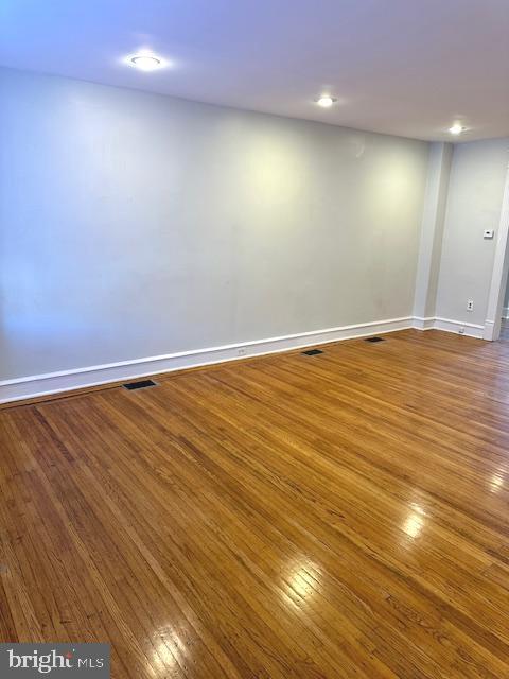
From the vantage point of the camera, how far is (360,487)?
2586 millimetres

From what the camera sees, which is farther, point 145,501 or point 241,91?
point 241,91

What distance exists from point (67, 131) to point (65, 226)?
27.2 inches

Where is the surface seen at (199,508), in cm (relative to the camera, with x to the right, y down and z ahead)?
(-27, 85, 235)

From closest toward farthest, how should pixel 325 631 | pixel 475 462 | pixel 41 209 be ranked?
pixel 325 631, pixel 475 462, pixel 41 209

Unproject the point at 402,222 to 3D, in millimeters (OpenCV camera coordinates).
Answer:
(1870, -1481, 5910)

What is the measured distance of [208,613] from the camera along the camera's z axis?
1.72 metres

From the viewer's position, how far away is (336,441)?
3113mm

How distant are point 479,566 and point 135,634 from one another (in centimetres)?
145

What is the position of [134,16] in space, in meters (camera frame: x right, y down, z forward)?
(-0.58, -1.55, 2.24)

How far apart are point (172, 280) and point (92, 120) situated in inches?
55.0

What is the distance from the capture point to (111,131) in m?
3.64

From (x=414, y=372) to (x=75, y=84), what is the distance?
379cm

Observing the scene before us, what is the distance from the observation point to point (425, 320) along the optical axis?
250 inches

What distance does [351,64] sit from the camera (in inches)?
112

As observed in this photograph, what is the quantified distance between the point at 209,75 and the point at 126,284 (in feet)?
5.66

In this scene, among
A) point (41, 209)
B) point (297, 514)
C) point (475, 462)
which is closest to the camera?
point (297, 514)

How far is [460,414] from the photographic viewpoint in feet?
11.9

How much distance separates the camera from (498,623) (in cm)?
173

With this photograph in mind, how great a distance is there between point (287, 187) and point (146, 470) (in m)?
3.24

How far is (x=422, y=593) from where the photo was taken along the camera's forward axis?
1851mm

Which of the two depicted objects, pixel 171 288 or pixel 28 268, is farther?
pixel 171 288
